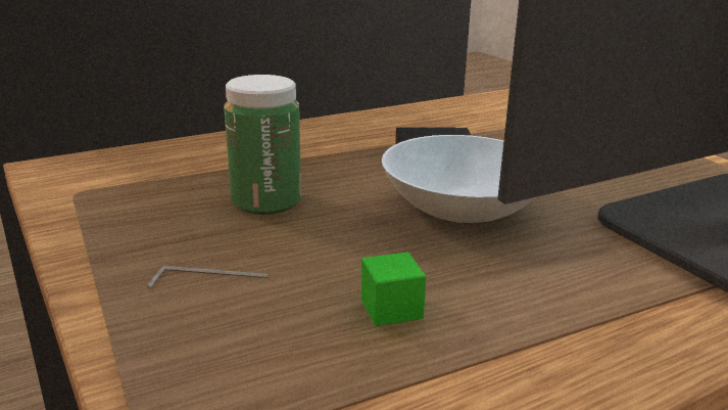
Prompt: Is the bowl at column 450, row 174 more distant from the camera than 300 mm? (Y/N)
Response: Y.

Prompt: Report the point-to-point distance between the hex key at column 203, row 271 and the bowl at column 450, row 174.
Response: Approx. 275 mm.

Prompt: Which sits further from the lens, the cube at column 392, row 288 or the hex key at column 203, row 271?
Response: The hex key.

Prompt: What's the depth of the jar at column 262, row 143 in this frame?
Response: Approx. 590 mm.

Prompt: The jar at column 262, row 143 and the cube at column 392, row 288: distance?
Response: Approx. 200 mm.

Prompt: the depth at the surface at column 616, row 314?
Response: Approx. 483 mm.

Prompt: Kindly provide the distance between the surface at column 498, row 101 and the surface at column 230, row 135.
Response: Approx. 497 mm.

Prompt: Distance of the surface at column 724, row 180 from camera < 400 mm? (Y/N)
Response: N.

